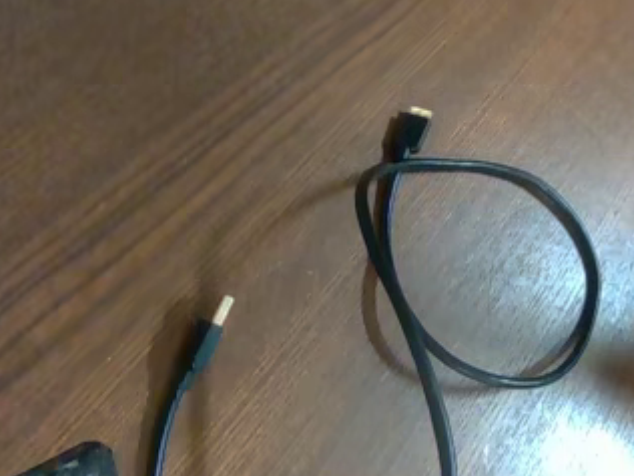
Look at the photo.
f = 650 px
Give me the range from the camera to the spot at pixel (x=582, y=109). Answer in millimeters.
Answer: 402 millimeters.
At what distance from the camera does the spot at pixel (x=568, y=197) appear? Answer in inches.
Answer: 14.7 inches.
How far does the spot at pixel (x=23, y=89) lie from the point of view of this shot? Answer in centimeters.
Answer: 30.3 centimeters.
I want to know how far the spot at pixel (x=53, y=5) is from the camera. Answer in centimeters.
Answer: 32.0 centimeters.
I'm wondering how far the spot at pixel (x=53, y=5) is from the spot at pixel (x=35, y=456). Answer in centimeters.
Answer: 19.4 centimeters.
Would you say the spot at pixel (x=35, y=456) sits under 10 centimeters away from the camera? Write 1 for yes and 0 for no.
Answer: 0
